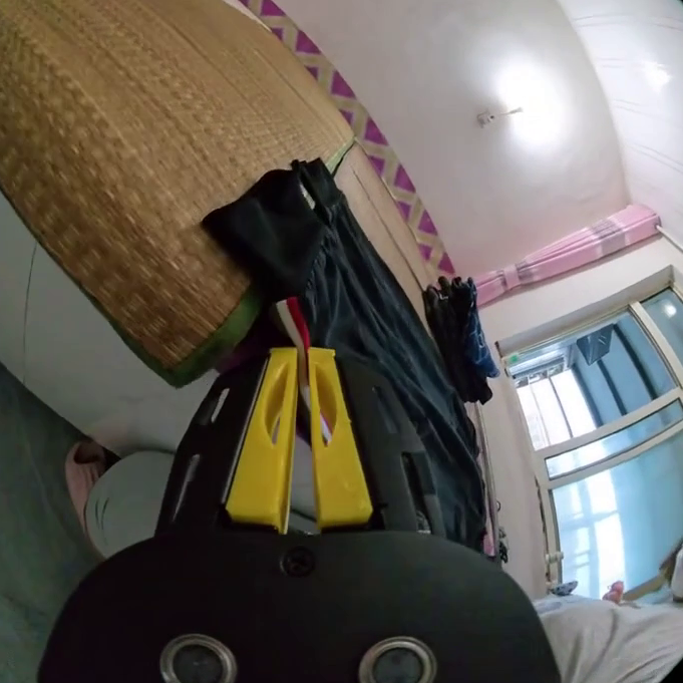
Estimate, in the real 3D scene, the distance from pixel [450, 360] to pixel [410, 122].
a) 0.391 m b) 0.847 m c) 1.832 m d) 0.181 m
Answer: c
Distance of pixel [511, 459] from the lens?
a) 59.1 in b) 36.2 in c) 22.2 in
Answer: a
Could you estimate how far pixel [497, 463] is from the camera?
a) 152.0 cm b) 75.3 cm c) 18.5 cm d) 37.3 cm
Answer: a
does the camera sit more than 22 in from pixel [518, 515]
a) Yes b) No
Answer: a
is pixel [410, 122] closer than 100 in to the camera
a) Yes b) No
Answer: a
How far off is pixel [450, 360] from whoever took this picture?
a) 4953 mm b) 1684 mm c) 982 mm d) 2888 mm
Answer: c
